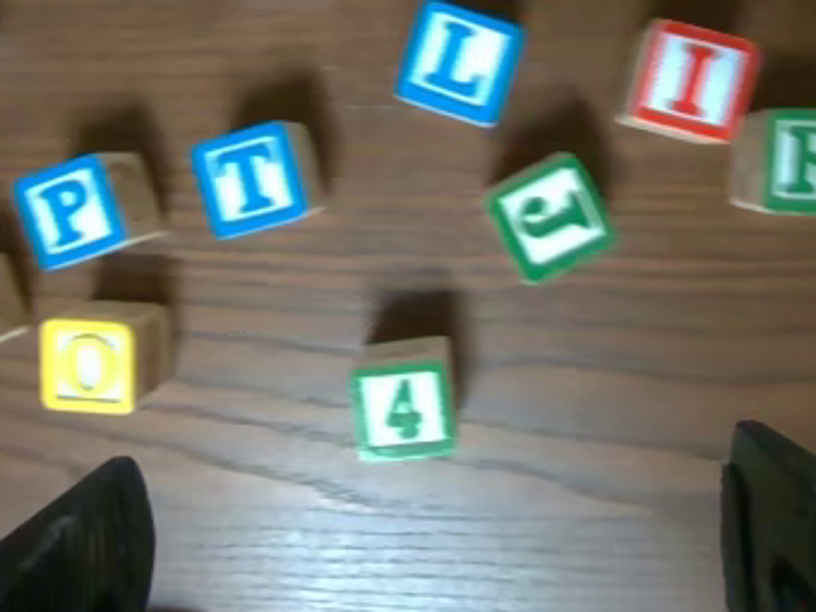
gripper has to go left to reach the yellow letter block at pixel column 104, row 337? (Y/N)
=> Y
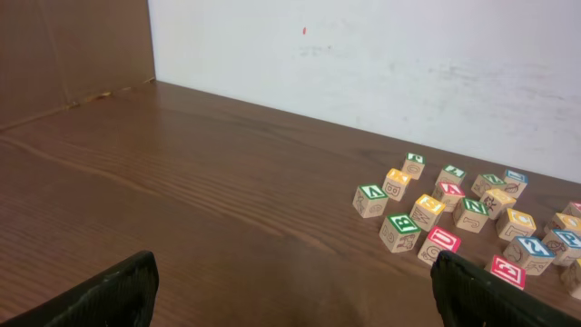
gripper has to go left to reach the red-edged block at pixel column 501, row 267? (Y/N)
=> N
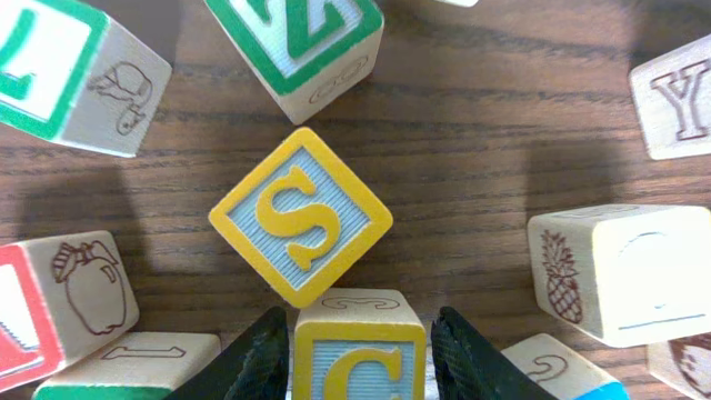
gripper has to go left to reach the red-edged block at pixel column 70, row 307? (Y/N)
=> Y
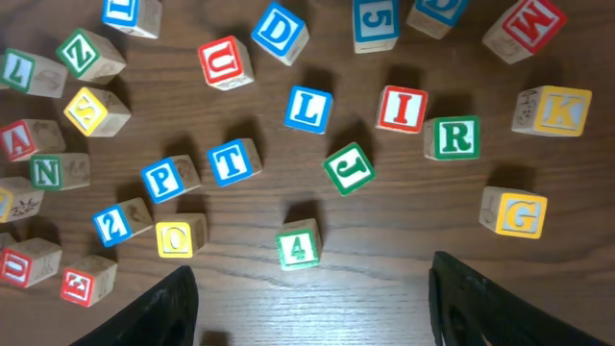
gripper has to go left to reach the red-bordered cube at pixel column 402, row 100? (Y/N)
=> N
